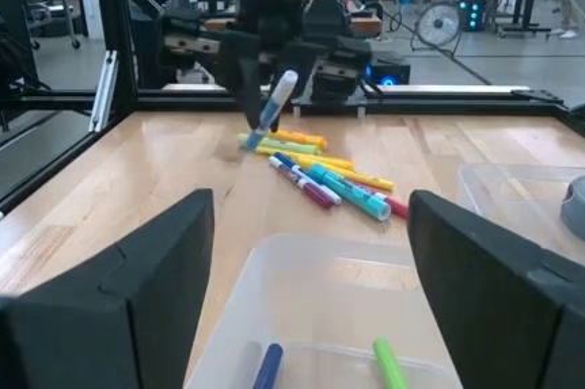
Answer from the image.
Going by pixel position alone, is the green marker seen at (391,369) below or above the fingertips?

The green marker seen at (391,369) appears below the fingertips in the image.

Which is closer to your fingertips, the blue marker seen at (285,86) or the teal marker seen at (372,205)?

the blue marker

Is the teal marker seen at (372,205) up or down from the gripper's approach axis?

It's down.

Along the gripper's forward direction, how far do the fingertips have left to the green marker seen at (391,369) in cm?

11.5 centimetres or so.

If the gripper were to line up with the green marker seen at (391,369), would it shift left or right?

right

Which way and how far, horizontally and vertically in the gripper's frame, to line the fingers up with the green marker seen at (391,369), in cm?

It's 6.9 centimetres right and 17.5 centimetres down.

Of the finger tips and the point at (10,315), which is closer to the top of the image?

The finger tips are nearer the top of the image than the point at (10,315).

